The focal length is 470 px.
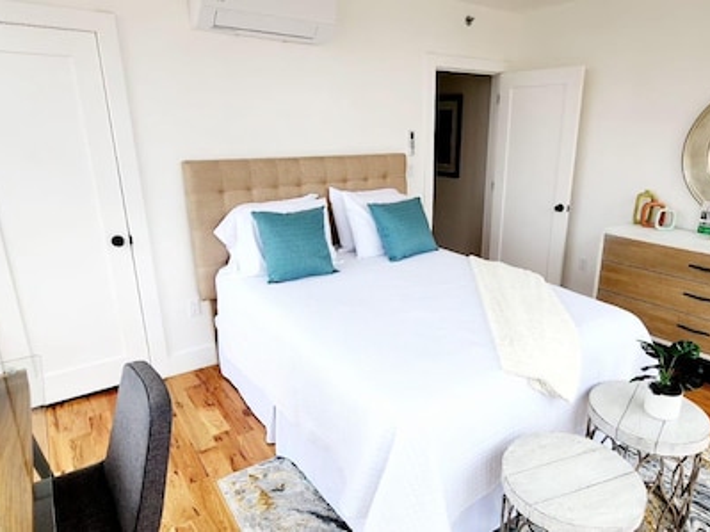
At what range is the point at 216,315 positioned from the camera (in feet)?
10.1

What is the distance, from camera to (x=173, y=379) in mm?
3034

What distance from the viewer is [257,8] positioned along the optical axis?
8.49ft

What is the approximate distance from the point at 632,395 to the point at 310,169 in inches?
88.4

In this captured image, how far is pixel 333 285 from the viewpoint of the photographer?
2.47 meters

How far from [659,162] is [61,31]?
3.68 metres

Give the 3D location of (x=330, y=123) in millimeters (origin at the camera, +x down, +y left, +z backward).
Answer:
(-970, 159, -3231)

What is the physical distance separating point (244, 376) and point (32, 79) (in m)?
1.77

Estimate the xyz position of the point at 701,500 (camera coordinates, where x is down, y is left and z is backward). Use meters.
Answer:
(0.98, -1.45, -1.85)

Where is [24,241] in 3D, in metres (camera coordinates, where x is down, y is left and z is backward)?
(-0.13, 1.67, -2.52)

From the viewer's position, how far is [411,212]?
3050mm

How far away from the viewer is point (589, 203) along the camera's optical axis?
368 cm

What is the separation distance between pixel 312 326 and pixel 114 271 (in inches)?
56.2

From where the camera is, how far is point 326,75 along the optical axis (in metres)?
3.13

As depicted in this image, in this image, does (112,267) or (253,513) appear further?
(112,267)

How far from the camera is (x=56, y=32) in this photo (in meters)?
2.35

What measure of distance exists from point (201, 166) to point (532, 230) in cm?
266

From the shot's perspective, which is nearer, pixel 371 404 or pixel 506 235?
pixel 371 404

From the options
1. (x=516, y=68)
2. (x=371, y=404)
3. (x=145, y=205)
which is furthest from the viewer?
(x=516, y=68)

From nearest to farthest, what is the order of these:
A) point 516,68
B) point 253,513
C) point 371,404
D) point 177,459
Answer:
point 371,404 < point 253,513 < point 177,459 < point 516,68

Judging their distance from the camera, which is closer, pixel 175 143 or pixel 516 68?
pixel 175 143

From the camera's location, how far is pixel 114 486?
136 cm

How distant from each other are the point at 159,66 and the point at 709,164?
134 inches
